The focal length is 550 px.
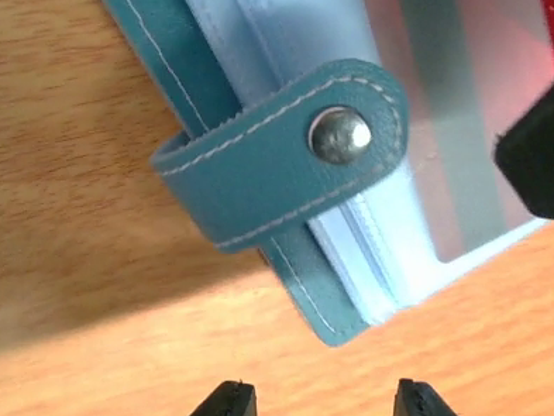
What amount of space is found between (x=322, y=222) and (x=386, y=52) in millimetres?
33

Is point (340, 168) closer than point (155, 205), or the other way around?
point (340, 168)

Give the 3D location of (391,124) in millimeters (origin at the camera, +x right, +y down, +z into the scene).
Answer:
(17, -12, 81)

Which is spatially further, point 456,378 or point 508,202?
point 456,378

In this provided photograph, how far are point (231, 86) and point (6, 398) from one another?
0.264 ft

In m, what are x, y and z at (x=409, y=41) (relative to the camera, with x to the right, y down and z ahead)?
(0.023, -0.029, 0.096)

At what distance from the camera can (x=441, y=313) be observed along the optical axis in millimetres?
143

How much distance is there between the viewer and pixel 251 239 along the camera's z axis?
0.303 feet

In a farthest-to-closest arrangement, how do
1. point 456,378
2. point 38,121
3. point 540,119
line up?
point 456,378 → point 38,121 → point 540,119

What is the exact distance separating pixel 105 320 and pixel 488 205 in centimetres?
8.4

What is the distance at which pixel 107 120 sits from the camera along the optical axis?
4.12 inches

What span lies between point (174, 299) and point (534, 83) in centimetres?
8.7

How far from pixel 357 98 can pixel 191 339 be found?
0.07 metres

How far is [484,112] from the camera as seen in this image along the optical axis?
4.10 inches

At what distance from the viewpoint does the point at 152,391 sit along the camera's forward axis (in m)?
0.13

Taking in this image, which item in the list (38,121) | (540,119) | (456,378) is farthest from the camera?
(456,378)

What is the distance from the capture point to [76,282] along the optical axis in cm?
11.4

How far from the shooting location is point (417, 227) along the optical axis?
11.0 cm

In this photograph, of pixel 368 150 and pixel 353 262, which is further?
pixel 353 262

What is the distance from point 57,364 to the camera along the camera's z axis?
0.12m

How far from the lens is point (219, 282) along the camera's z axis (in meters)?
0.12

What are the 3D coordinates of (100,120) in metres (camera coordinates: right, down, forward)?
(-0.032, -0.016, 0.104)
